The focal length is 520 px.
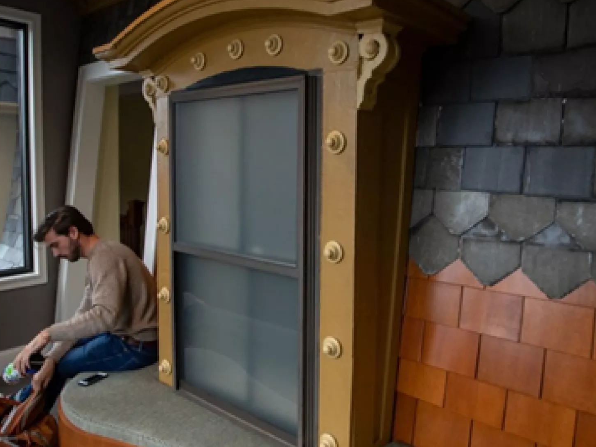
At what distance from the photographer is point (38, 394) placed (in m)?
2.11

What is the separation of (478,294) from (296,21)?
88cm

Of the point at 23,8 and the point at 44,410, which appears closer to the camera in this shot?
the point at 44,410

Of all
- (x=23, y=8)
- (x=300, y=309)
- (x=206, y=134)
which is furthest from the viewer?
(x=23, y=8)

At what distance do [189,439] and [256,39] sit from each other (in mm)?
1231

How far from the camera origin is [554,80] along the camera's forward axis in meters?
1.25

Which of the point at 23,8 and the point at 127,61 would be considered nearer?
the point at 127,61

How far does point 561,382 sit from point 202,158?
49.6 inches

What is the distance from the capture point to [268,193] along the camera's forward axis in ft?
5.12

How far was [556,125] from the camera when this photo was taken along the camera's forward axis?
4.08ft

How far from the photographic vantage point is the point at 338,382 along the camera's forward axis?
55.3 inches

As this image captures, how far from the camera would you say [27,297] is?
3369 millimetres

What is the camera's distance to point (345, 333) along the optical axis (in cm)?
137

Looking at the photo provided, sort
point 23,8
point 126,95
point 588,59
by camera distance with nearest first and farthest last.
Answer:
point 588,59
point 23,8
point 126,95

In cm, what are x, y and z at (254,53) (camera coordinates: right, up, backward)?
(-12, 50, -152)

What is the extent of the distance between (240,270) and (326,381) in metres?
0.47

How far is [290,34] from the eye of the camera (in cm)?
141

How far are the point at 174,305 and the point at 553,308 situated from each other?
129cm

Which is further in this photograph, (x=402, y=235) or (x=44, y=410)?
(x=44, y=410)

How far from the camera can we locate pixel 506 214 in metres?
1.33

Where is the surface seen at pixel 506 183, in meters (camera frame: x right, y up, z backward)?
(0.55, 0.10, -1.32)

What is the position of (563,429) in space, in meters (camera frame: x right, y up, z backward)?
(0.65, -0.50, -1.24)

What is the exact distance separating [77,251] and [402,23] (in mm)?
1679
